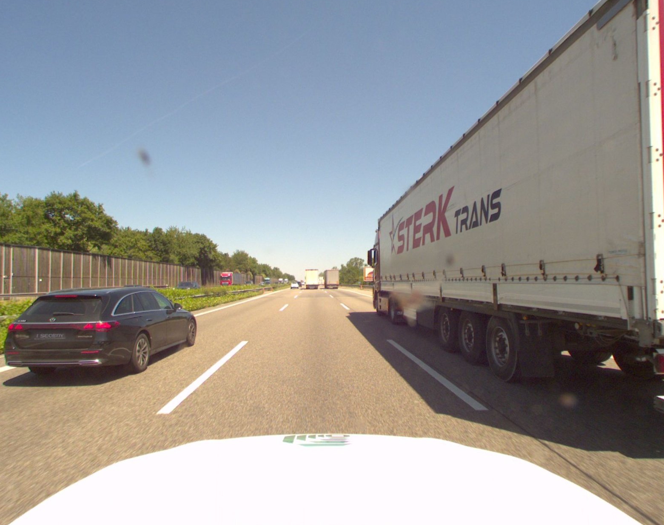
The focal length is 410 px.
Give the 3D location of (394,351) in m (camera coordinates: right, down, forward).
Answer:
(1.33, 1.90, 8.86)

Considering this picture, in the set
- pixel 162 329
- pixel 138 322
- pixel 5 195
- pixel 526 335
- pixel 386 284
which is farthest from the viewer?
pixel 5 195

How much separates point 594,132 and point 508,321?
9.83 feet

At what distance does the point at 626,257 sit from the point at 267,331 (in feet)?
33.5

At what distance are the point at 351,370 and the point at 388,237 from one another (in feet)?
28.3

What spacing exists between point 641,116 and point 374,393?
4.06m

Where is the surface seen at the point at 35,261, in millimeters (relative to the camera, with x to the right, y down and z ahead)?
(-29580, -25, 39556)

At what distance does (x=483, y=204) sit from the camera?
260 inches

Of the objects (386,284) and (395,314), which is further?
(386,284)

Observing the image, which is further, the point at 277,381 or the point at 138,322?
the point at 138,322

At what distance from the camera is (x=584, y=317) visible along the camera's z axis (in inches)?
166

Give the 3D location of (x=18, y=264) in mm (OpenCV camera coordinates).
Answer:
(-30141, 242, 38103)

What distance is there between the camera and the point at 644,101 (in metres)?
3.43

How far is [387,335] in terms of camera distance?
37.8 feet

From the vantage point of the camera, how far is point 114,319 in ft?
20.7

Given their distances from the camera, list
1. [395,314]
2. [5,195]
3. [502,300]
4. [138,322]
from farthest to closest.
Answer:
[5,195]
[395,314]
[138,322]
[502,300]

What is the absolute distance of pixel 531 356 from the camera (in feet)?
17.9

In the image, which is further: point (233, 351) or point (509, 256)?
point (233, 351)

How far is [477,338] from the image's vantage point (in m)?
7.37

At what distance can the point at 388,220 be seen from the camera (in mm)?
14943

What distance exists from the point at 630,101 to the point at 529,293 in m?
2.37

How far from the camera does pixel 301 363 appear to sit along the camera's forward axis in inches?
299

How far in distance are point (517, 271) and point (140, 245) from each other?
243 feet
